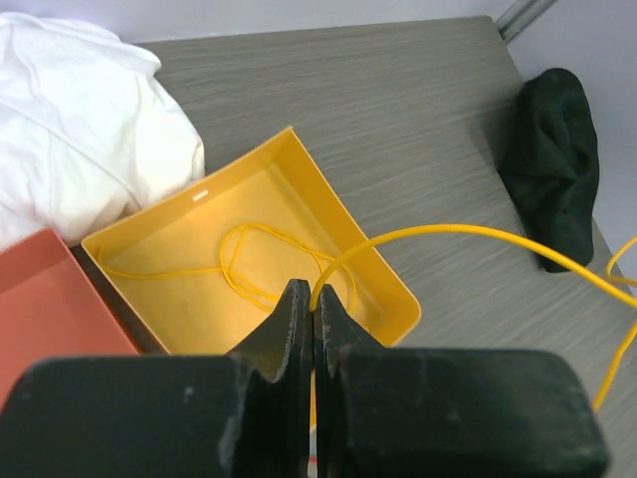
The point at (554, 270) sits 18.4 in from the camera.
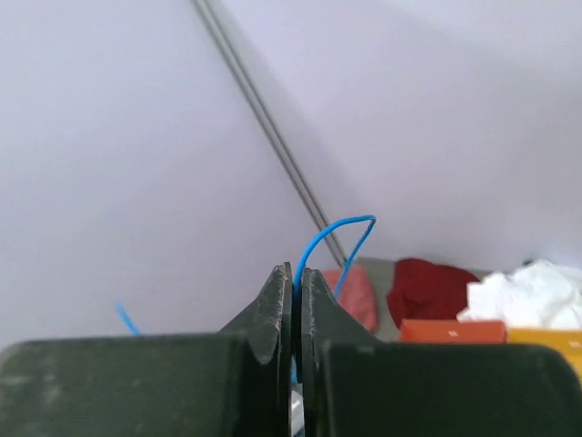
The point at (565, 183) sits 25.2 in from the camera.
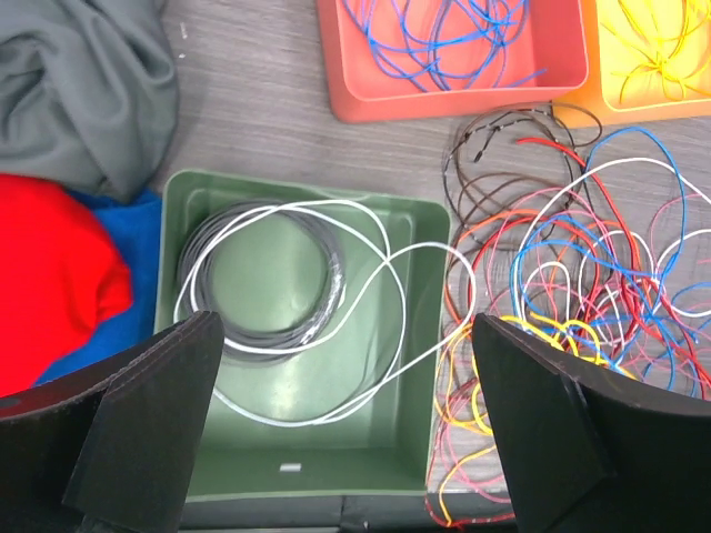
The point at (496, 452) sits 14.8 in from the camera.
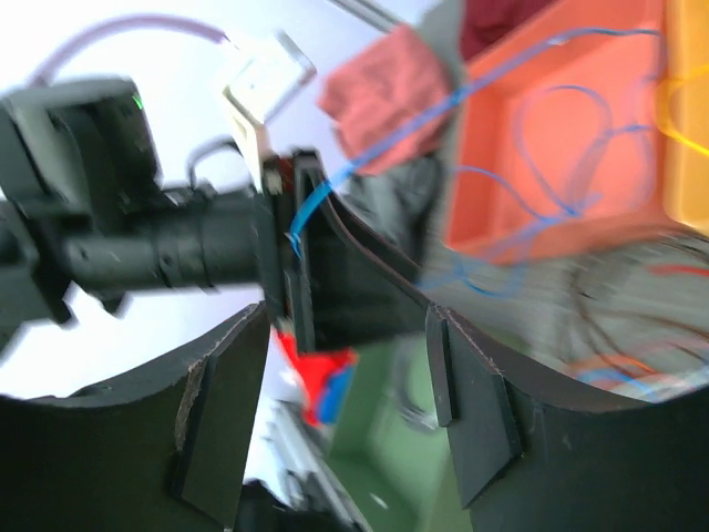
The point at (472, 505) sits 3.9 in from the camera.
